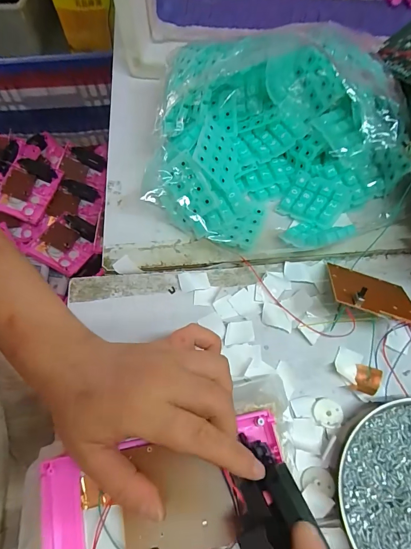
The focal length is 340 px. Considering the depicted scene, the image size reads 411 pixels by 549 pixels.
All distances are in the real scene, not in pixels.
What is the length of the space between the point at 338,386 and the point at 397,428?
0.164 feet

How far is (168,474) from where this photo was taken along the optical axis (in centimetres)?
22.5

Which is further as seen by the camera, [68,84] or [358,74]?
[68,84]

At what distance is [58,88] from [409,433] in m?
1.087

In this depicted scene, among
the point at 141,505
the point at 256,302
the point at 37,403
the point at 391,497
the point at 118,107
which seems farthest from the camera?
the point at 118,107

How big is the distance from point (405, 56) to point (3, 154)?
2.975 feet

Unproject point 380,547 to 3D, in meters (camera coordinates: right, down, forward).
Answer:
(0.117, 0.183, 0.222)

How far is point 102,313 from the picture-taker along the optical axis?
0.315 m

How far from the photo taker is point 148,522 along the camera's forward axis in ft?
0.690

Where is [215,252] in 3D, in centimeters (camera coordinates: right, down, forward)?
(1.0, -2.1, 33.0)

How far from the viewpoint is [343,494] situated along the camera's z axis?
0.241 metres

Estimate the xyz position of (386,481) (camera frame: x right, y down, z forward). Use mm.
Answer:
(134, 153, 247)

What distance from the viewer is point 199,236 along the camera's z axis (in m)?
0.333

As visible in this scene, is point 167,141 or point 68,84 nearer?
point 167,141

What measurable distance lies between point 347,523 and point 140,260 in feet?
0.880

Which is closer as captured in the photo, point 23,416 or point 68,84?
point 23,416

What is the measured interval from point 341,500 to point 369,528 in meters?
0.022

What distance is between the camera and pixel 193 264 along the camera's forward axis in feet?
1.086

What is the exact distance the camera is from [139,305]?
0.321 m

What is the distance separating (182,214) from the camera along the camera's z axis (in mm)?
326

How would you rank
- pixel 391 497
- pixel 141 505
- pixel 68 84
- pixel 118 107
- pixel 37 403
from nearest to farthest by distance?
pixel 141 505, pixel 391 497, pixel 37 403, pixel 118 107, pixel 68 84

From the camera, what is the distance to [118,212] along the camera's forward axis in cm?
35.9

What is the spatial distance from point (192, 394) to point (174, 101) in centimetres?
27.8
